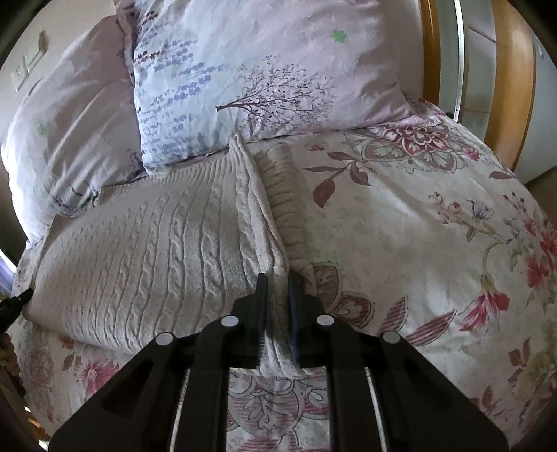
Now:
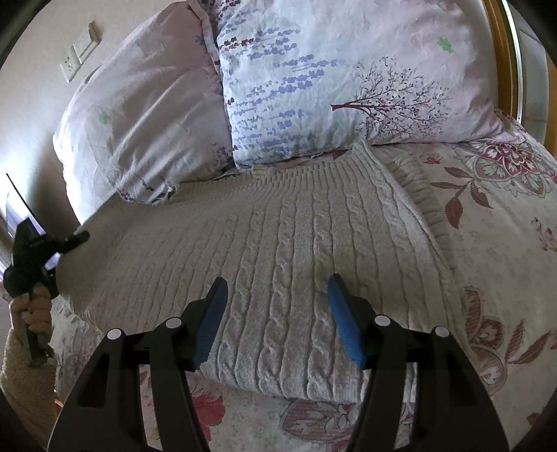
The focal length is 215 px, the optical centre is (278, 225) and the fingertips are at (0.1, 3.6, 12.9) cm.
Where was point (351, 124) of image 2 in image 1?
[235, 122]
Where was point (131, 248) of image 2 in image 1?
[61, 247]
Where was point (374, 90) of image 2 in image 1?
[255, 88]
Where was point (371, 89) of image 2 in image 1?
[252, 88]
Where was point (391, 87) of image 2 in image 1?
[272, 84]
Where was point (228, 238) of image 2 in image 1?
[122, 231]
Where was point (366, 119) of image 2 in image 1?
[247, 116]
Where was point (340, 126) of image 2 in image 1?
[225, 125]
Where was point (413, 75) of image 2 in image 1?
[295, 70]
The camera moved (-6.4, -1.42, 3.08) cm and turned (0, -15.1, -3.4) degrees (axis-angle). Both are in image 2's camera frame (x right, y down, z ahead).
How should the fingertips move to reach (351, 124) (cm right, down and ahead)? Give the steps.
Match in image 1: (235, 122)
Lens distortion: too large to triangulate
Depth ≈ 21.1 cm
Right of the camera ≈ 8.2 cm
Down from the camera ≈ -11.4 cm
Offset = (right, down, depth) − fingertips = (8.2, -11.4, 21.1) − (0.1, 3.6, 12.9) = (8.1, -15.0, 8.2) cm
Between the fingers? no
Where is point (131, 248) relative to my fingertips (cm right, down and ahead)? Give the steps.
Match in image 1: (61, 247)
Lens distortion: too large to triangulate
Depth ≈ 22.5 cm
Right of the camera ≈ -18.5 cm
Down from the camera ≈ 2.8 cm
Offset = (right, down, depth) − fingertips = (-18.5, 2.8, 22.5) − (0.1, 3.6, 12.9) = (-18.6, -0.8, 9.6) cm
Between the fingers? no
